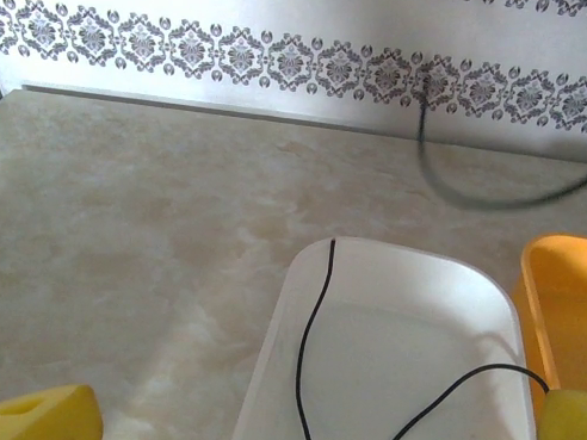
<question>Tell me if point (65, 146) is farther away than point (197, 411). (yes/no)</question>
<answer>Yes</answer>
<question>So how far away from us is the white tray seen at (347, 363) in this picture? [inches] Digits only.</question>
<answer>13.7</answer>
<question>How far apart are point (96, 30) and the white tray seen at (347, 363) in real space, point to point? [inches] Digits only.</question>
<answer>19.1</answer>
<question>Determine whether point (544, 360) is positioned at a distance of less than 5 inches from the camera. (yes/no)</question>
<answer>No</answer>
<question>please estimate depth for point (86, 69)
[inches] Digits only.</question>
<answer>23.8</answer>
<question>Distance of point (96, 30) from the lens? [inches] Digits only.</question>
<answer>22.6</answer>
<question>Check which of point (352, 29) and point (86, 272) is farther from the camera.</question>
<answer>point (352, 29)</answer>
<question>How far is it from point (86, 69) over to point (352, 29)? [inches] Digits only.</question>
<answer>13.2</answer>
